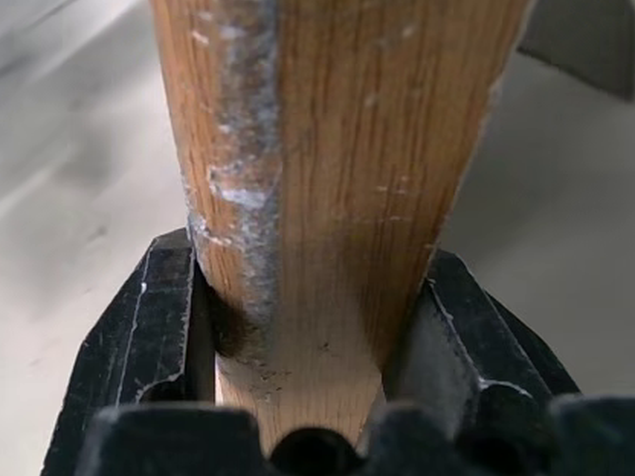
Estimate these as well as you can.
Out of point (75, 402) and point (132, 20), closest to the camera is point (75, 402).
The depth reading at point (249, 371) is 3.6 in.
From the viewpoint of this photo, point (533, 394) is 2.6 in away.
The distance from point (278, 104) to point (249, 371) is 1.8 in.
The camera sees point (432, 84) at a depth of 2.4 in.
